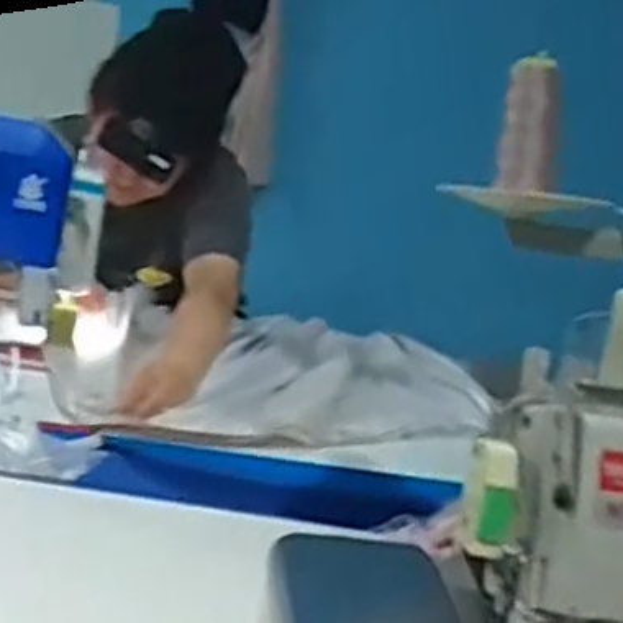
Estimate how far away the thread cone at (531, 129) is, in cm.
75.4
